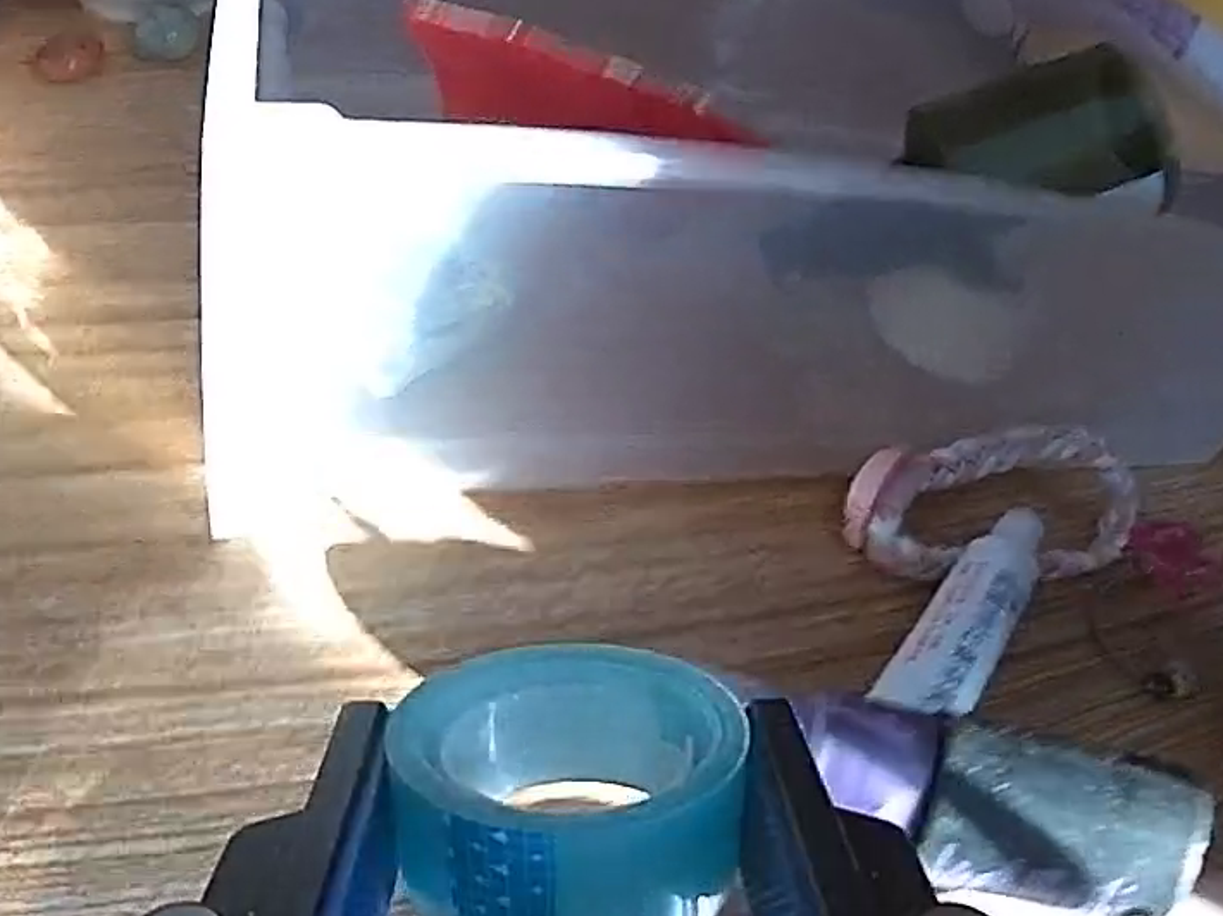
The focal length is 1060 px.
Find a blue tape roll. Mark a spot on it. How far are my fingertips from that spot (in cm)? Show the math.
Where the fingertips would meet: at (569, 743), depth ~ 13.1 cm
Blue tape roll: at (519, 863), depth ~ 9.4 cm
Ahead = object depth - fingertip depth = 9.4 - 13.1 = -3.7 cm
Right of the fingertips ~ -0.5 cm
Down from the fingertips ~ 0.2 cm
Total distance = sqrt(ahead**2 + right**2 + down**2) = sqrt((-3.7)**2 + (-0.5)**2 + 0.2**2) = 3.7 cm
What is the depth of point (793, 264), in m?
0.157
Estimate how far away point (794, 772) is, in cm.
10.2
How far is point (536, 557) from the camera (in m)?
0.183
